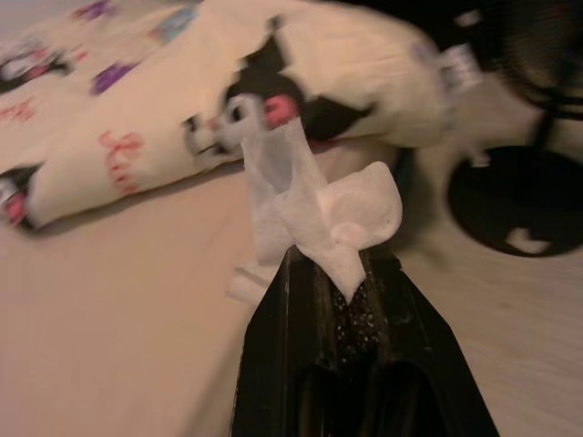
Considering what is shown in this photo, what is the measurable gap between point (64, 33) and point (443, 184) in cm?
98.1

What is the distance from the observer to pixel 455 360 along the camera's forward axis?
0.060m

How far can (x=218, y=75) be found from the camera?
1.519 feet

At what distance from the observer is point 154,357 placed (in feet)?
1.190

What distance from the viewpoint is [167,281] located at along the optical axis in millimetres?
410

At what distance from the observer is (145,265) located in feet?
1.409

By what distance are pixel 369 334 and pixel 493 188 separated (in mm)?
958

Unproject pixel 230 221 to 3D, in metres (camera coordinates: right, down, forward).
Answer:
(-0.073, 0.007, 0.440)

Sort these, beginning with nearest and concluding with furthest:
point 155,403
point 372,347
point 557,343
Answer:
point 372,347
point 155,403
point 557,343

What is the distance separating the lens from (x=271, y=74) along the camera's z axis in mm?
450

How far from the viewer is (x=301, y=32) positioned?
1.537 feet

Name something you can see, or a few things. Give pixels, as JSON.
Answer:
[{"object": "crumpled white tissue", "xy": [319, 205]}]

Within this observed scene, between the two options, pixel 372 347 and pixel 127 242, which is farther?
pixel 127 242

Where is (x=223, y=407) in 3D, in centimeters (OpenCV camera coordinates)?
(-6.2, 17.6, 33.6)

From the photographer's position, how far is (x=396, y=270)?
0.072 m

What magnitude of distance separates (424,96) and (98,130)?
40.8 centimetres

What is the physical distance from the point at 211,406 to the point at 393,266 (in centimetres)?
32.0

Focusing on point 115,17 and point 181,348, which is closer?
point 181,348
